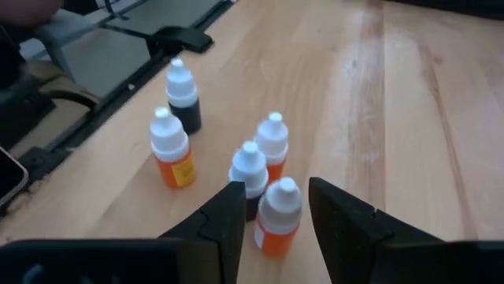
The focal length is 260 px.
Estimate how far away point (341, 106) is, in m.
0.20
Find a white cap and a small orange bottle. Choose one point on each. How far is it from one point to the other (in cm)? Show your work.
White cap: pixel (181, 86), depth ≈ 14.3 cm
Small orange bottle: pixel (279, 212), depth ≈ 9.9 cm
Difference in the image plane ≈ 7.7 cm
Depth difference = 14.3 - 9.9 = 4.4 cm
Straight-line distance = sqrt(difference in the image plane^2 + depth difference^2) = sqrt(7.7^2 + 4.4^2) = 8.9 cm
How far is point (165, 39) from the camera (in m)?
0.24
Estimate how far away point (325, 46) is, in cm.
26.0
